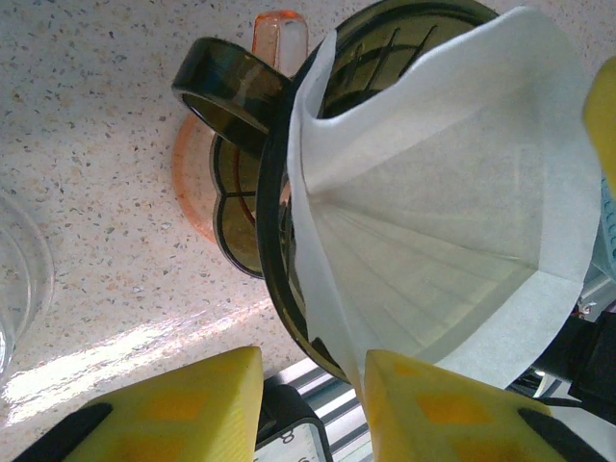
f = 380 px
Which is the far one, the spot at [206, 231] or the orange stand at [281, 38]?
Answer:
The spot at [206, 231]
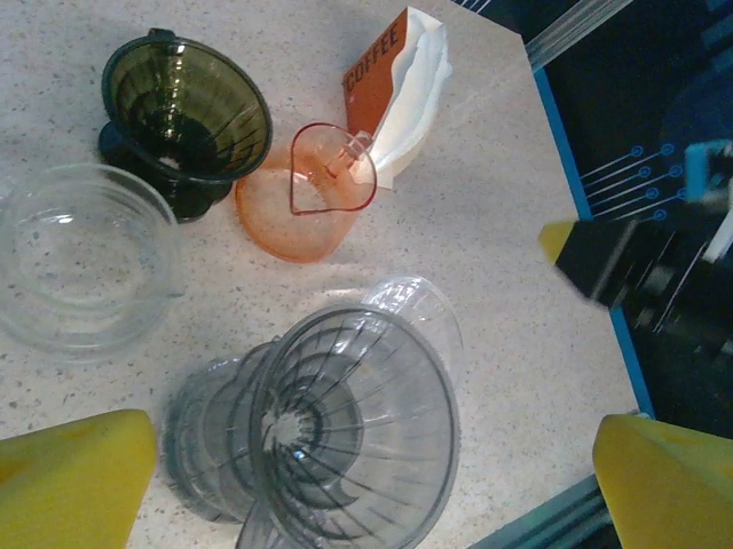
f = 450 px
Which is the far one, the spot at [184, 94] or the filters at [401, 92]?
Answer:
The filters at [401, 92]
